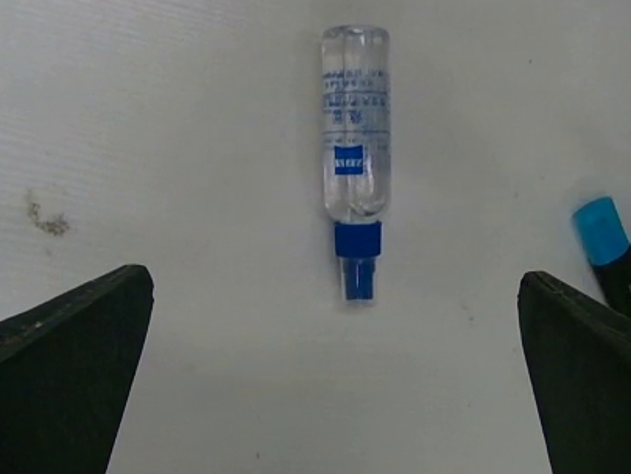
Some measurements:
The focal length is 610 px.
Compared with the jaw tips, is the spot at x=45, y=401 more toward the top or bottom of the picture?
The spot at x=45, y=401 is nearer the bottom of the picture than the jaw tips.
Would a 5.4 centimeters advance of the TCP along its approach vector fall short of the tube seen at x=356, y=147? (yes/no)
yes
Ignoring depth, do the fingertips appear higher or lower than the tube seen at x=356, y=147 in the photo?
In the photo, the fingertips appear lower than the tube seen at x=356, y=147.
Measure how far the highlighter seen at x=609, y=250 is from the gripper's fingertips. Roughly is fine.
I'd put it at 25 centimeters.
